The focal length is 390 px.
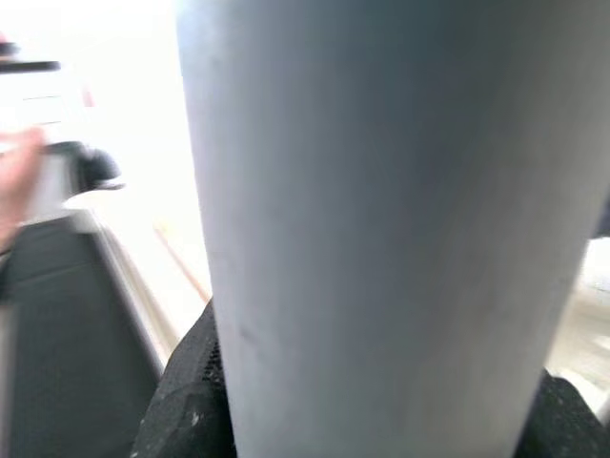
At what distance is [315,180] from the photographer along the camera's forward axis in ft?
0.156

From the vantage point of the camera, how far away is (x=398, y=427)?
6.1 cm

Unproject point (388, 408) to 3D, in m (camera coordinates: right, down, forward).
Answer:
(0.013, 0.028, 0.059)

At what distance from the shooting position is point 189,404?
0.062m

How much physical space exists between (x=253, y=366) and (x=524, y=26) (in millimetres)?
58

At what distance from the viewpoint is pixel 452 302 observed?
0.052 m

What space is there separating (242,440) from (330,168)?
0.159 ft

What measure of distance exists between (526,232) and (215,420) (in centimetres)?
5.5

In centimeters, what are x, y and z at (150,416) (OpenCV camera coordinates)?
(-2.5, 3.0, 6.1)

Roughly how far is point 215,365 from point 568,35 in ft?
0.224

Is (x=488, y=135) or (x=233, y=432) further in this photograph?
(x=233, y=432)

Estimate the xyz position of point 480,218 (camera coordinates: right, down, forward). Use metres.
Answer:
(0.022, -0.001, 0.048)

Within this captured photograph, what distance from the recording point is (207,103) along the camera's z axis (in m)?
0.051

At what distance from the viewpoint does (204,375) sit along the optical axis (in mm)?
66

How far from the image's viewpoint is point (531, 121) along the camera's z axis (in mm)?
44

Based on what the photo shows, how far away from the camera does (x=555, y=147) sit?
1.82 inches

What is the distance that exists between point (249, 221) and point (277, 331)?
1.7 centimetres

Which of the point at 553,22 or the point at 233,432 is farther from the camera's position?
the point at 233,432

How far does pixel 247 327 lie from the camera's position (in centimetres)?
6.0

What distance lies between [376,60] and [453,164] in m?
0.015

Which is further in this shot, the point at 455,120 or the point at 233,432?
the point at 233,432
